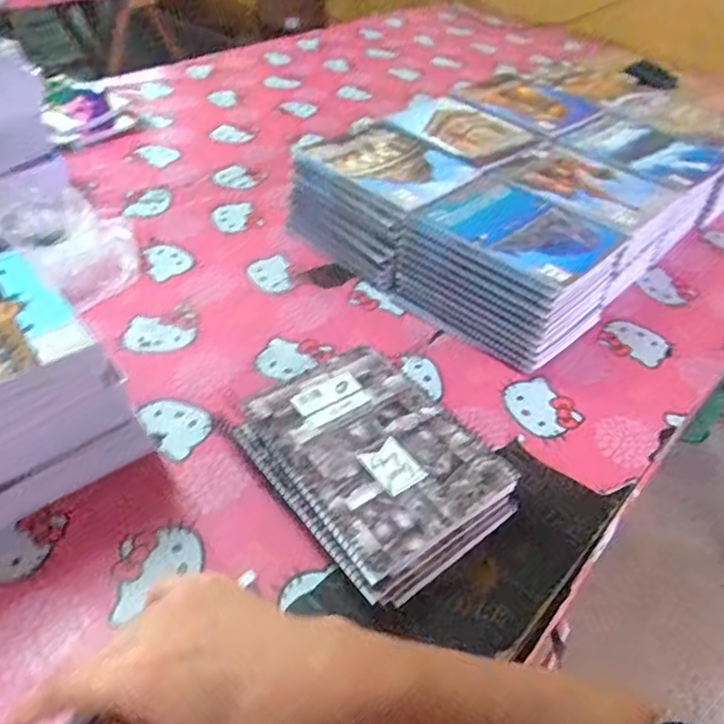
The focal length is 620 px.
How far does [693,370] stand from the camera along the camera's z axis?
2.399 feet

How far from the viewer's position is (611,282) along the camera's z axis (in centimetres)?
74.2

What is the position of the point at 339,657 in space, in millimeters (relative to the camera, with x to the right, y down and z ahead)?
(-10, 134, 280)

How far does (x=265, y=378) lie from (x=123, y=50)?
7.694 feet

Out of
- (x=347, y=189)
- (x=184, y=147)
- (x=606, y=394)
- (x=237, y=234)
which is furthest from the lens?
(x=184, y=147)

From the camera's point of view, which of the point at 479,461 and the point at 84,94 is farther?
the point at 84,94

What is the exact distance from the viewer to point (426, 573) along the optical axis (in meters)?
0.51

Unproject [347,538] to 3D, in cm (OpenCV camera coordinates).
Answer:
(-1.1, 13.4, 46.8)

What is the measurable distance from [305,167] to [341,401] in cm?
38.1

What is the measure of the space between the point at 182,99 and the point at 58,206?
1.754 ft

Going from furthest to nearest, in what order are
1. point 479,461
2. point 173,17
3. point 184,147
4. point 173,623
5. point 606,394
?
1. point 173,17
2. point 184,147
3. point 606,394
4. point 479,461
5. point 173,623

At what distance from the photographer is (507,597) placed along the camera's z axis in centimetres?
51.8

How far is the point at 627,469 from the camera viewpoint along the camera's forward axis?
2.001 feet

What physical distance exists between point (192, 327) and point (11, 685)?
1.301 feet

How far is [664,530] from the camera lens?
162.6cm

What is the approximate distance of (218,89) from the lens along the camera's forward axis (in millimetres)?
1246

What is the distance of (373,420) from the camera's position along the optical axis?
0.55 metres

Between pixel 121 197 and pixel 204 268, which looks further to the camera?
pixel 121 197

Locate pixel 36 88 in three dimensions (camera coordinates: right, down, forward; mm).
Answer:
(-440, -369, 833)

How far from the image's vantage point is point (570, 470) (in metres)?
0.60

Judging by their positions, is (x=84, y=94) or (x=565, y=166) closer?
(x=565, y=166)

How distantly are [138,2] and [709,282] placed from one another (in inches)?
89.45

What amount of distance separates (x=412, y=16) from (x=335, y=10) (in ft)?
2.24
